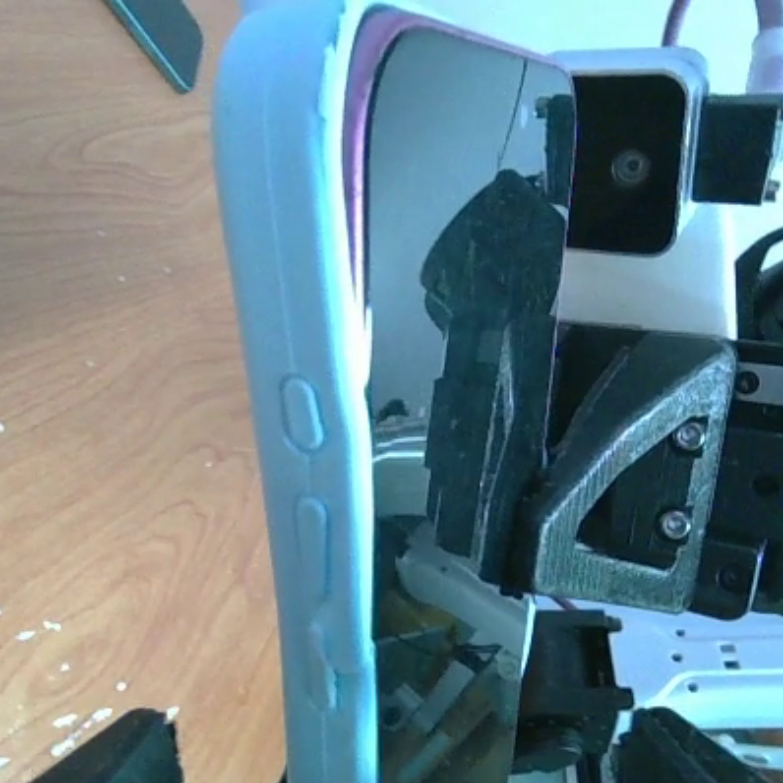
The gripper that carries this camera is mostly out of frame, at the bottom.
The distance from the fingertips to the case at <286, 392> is 53mm.
